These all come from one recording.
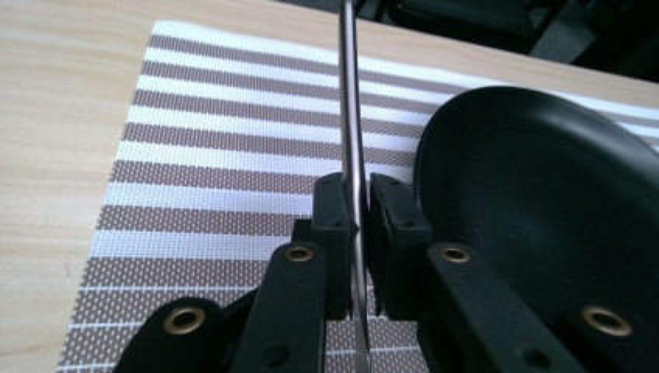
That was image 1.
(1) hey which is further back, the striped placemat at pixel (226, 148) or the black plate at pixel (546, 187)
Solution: My answer is the black plate.
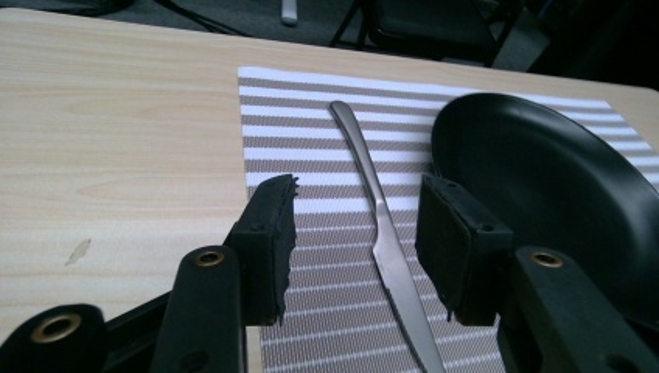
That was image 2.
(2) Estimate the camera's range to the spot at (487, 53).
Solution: That's 963 mm.
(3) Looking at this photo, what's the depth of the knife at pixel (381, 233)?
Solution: 226 mm, roughly.
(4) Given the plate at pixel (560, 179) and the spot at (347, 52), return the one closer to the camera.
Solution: The plate at pixel (560, 179), it seems.
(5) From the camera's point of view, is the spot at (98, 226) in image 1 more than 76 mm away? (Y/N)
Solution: Y
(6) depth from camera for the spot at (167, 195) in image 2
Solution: The depth is 206 mm.
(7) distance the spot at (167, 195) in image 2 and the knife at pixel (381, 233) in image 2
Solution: Around 138 mm.
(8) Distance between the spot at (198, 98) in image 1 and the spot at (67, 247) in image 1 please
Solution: The distance is about 93 mm.
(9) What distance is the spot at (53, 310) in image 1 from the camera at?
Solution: 116 mm.
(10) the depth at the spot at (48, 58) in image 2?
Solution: Roughly 248 mm from the viewpoint.
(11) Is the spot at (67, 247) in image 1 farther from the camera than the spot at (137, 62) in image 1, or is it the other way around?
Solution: I'd go with the spot at (137, 62) in image 1.
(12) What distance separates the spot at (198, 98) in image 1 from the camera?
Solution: Around 180 mm.
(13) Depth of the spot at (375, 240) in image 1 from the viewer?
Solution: 91 mm from the camera.
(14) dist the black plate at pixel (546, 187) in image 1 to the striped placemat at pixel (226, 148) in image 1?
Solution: I'd say 186 mm.
